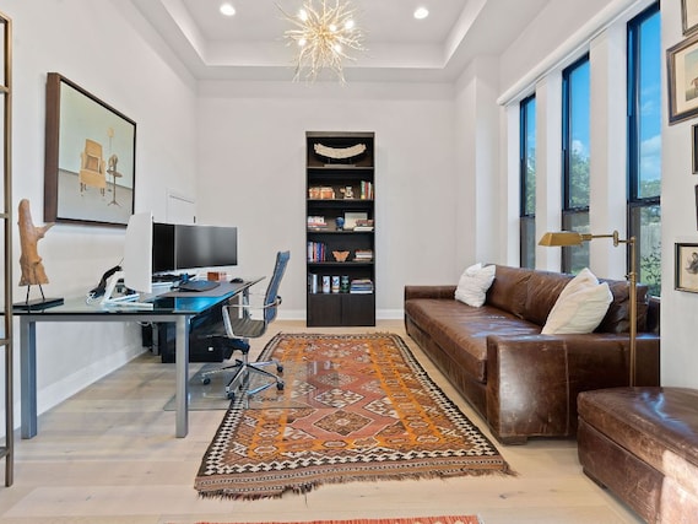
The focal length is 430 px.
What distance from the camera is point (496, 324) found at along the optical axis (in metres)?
3.26

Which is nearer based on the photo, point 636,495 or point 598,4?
point 636,495

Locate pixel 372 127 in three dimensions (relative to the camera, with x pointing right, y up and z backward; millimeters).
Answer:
(310, 1811, -5839)

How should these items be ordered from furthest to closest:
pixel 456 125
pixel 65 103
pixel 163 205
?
pixel 456 125, pixel 163 205, pixel 65 103

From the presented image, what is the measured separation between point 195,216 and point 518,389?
15.3ft

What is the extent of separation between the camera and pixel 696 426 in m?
1.52

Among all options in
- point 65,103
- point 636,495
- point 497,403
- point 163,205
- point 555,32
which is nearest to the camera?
point 636,495

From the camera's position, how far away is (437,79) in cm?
573

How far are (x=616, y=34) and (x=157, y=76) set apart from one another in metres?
4.08

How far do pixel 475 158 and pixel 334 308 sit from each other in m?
2.48

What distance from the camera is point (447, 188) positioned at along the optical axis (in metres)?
5.91

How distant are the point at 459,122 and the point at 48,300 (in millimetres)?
4976

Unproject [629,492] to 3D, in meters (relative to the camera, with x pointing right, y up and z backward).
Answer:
(1.05, -0.86, -1.64)

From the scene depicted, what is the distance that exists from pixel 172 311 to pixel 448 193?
14.6 feet

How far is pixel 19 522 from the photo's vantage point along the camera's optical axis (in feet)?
5.29

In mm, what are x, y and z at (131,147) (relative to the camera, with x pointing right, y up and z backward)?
(-1886, 990, -3737)

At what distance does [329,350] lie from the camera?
4185 mm

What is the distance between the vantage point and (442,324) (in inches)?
131

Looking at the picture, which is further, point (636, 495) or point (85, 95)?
point (85, 95)

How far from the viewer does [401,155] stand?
5.89 metres

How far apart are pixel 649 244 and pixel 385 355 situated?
2214 mm

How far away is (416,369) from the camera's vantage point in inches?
139

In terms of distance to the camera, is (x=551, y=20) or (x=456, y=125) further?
(x=456, y=125)
